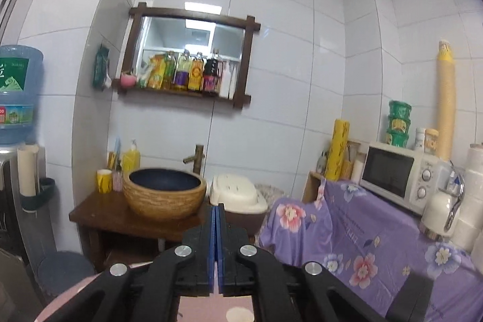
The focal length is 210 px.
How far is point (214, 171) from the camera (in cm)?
120.9
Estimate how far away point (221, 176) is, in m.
0.923
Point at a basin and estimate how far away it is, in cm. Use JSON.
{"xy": [159, 195], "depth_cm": 74.7}
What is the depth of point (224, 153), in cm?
119.5
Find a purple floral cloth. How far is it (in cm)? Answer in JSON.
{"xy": [371, 243], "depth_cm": 63.0}
